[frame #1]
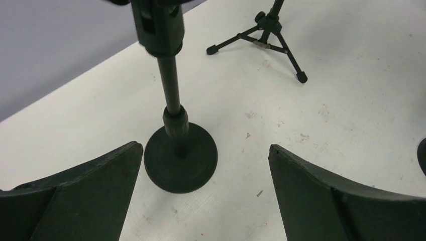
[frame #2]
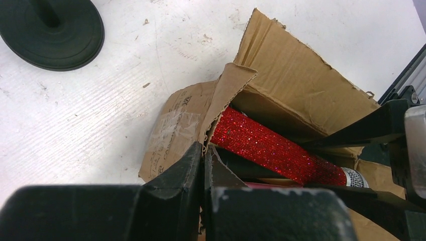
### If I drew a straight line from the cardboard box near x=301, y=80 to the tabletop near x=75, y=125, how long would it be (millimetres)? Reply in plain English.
284 mm

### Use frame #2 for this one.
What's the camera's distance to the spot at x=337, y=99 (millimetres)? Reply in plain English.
Maybe 242 mm.

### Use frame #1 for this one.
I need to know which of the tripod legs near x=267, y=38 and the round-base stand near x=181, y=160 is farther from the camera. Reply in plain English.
The tripod legs lie farther out.

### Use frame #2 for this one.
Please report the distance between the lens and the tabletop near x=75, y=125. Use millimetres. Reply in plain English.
I'd say 284 mm.

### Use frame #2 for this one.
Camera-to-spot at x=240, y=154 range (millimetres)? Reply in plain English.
Approximately 209 mm.

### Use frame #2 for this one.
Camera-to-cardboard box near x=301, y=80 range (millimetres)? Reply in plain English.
226 mm from the camera.

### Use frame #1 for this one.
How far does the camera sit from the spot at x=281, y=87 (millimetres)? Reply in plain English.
That's 406 mm.

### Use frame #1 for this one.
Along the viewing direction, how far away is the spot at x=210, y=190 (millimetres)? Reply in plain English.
318 mm.

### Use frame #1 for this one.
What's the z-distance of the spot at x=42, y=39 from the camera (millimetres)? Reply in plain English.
306 mm.

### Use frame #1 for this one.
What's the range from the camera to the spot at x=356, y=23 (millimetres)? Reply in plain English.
It's roughly 502 mm from the lens.

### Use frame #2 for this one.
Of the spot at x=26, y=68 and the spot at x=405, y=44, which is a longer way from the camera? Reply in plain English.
My answer is the spot at x=405, y=44.

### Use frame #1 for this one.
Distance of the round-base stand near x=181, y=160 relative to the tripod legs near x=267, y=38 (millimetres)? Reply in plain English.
It comes to 282 mm.

